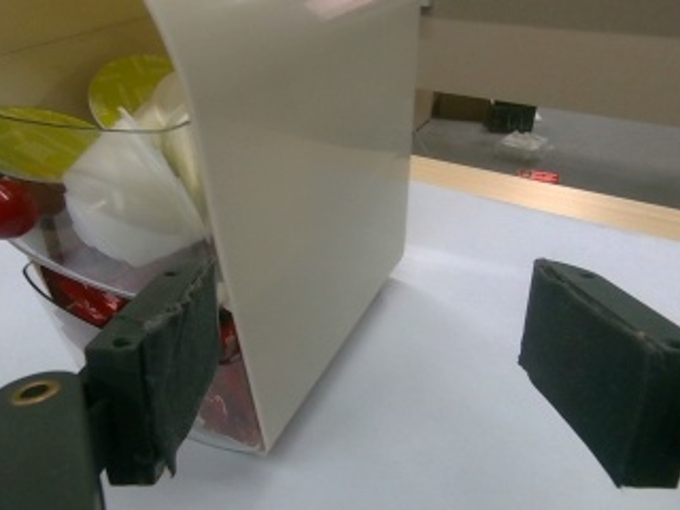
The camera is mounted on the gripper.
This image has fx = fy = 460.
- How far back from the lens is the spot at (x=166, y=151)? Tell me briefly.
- Estimated at 13.7 cm.
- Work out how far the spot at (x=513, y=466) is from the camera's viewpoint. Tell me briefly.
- I'd estimate 20.7 cm.
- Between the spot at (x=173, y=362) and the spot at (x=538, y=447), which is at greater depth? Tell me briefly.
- The spot at (x=538, y=447) is the more distant one.
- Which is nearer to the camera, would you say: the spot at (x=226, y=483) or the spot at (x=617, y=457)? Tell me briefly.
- The spot at (x=617, y=457) is the nearer one.
